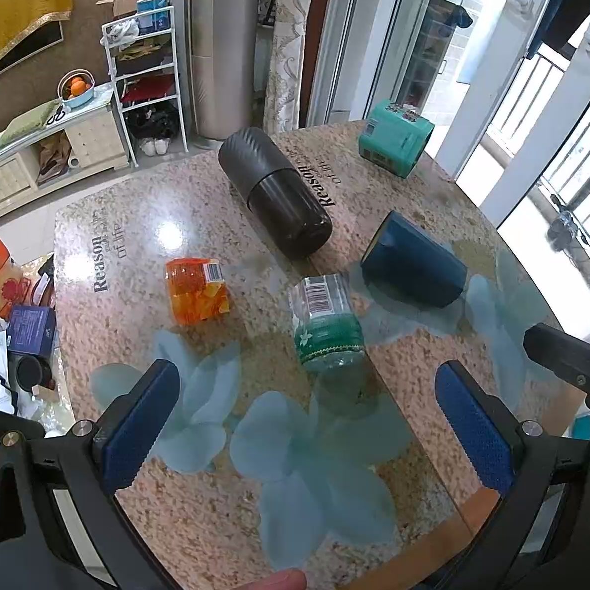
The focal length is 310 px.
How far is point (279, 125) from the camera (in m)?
1.51
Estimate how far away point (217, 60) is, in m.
1.16
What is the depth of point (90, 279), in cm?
31.0
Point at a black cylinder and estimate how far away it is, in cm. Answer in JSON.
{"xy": [272, 187], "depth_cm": 32.8}
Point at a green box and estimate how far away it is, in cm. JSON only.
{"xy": [394, 138], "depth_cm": 40.9}
